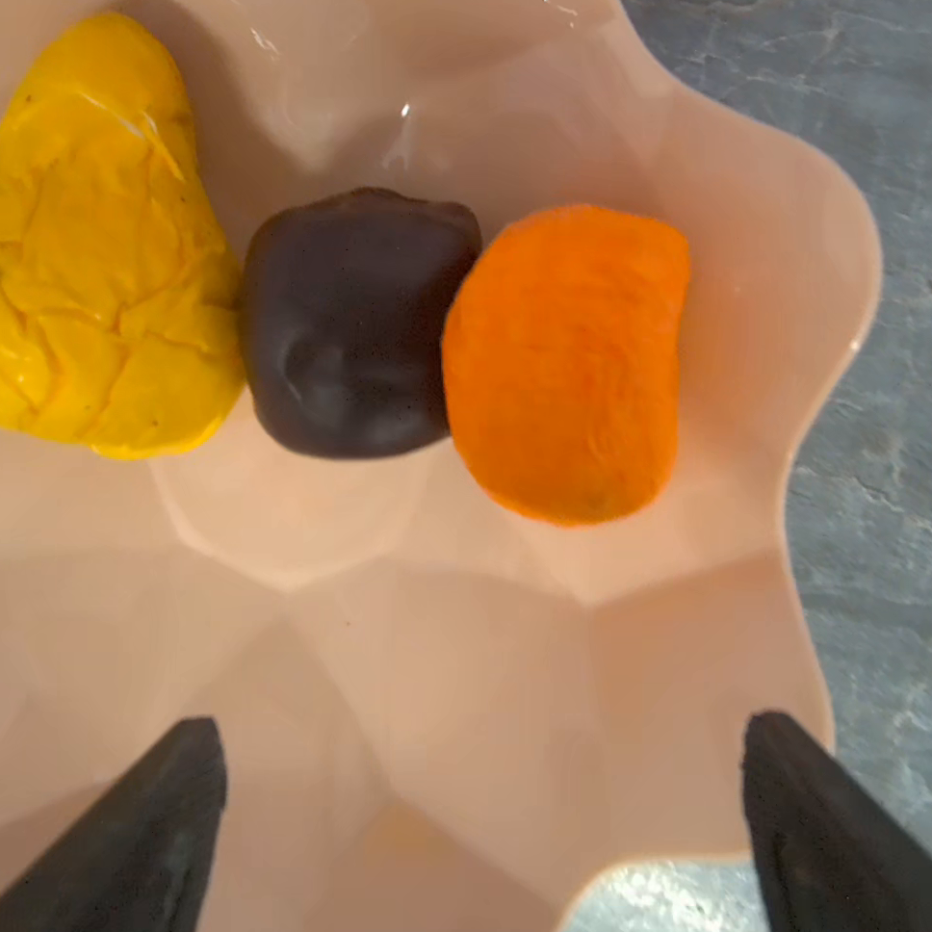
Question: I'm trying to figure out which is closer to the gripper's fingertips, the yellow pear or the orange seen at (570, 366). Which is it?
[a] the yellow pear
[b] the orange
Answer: b

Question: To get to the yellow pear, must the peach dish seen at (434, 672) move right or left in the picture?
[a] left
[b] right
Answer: a

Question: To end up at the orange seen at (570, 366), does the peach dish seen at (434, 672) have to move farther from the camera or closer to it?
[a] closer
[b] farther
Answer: a

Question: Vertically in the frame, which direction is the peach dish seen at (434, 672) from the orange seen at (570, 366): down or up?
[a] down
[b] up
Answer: a

